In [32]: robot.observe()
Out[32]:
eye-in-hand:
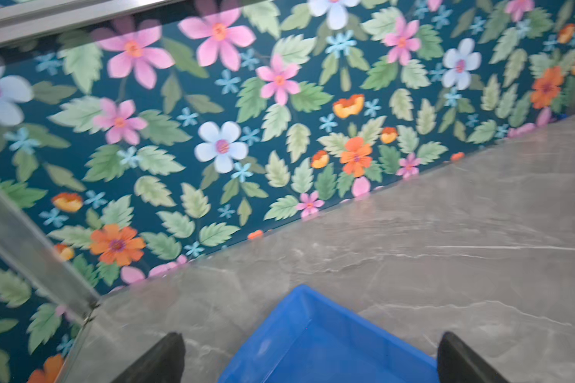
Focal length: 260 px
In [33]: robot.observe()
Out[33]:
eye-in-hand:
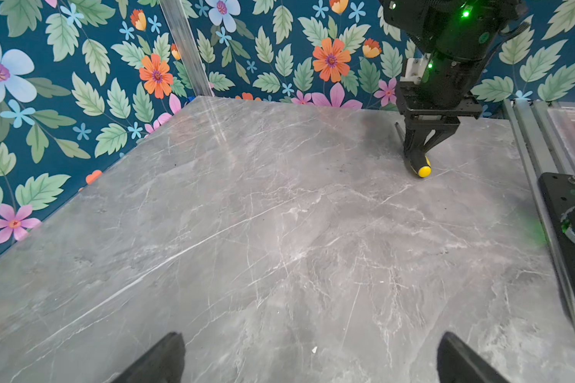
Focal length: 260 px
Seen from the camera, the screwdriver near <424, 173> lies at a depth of 14.8 inches.
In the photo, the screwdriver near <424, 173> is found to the right of the gripper.
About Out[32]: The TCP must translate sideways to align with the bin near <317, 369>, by 0.4 inches to the right.
